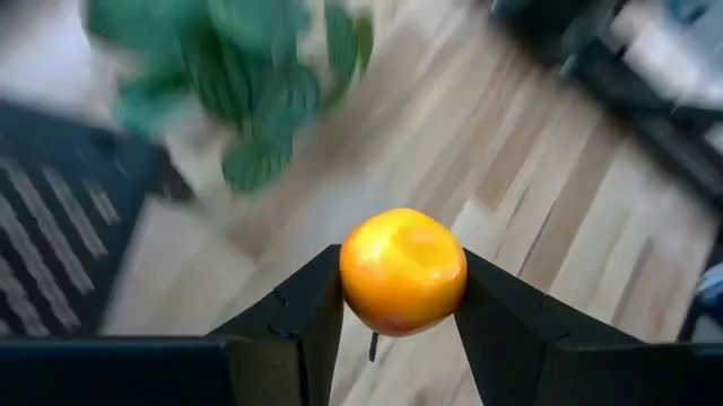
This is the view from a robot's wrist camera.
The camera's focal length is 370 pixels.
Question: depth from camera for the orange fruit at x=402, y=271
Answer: 3.4 inches

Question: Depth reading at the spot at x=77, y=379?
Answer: 1.4 inches

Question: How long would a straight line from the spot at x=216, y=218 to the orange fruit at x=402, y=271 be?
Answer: 10.2 inches

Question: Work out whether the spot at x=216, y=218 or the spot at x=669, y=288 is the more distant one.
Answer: The spot at x=669, y=288

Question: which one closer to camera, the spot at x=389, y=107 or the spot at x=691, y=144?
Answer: The spot at x=389, y=107

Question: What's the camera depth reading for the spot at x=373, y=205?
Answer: 13.7 inches

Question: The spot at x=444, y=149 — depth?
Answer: 14.8 inches

